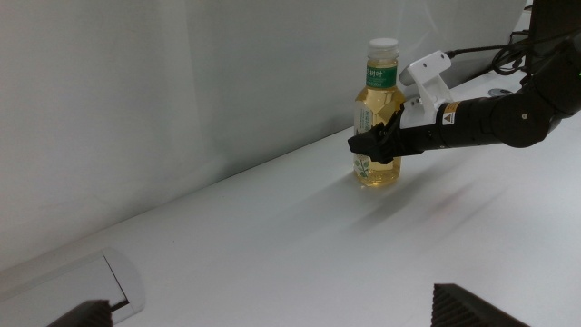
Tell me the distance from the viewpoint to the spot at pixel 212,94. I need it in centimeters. I'd estimate 54.9 centimeters.
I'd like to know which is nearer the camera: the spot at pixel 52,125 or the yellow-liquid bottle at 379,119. The nearer one is the spot at pixel 52,125.
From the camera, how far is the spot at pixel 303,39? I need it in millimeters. Maybe 611 millimeters.
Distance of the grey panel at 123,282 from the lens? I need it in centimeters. That's 44.4 centimeters.
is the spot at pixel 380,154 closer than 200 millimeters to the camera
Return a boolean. False
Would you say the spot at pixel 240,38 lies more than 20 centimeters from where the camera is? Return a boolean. True
